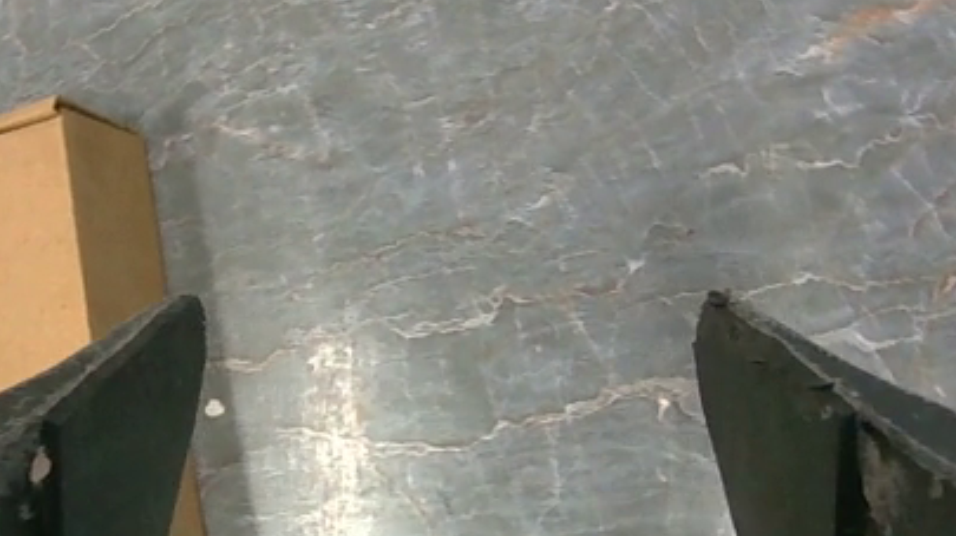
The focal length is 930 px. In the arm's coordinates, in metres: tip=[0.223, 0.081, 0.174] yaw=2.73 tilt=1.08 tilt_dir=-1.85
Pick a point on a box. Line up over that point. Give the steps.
Box: pixel (1, 242)
Where the gripper would land: (569, 348)
Gap right in the picture ≈ -0.177 m
Gap up in the picture ≈ 0.036 m
Picture right, in the arm's axes = (cos(yaw), sin(yaw)) = (cos(2.73), sin(2.73)) = (-0.916, 0.400)
Picture up, in the arm's axes = (-sin(yaw), cos(yaw)) = (-0.400, -0.916)
Move = gap right × picture right + gap up × picture up = -0.177 × (-0.916, 0.400) + 0.036 × (-0.400, -0.916) = (0.148, -0.104) m
Goal = tip + move = (0.223, 0.081) + (0.148, -0.104) = (0.371, -0.023) m
Length of the move = √(0.148² + (-0.104)²) = 0.181 m
Lined up before moving (within 0.02 m)? 0.181 ≥ 0.02, so no
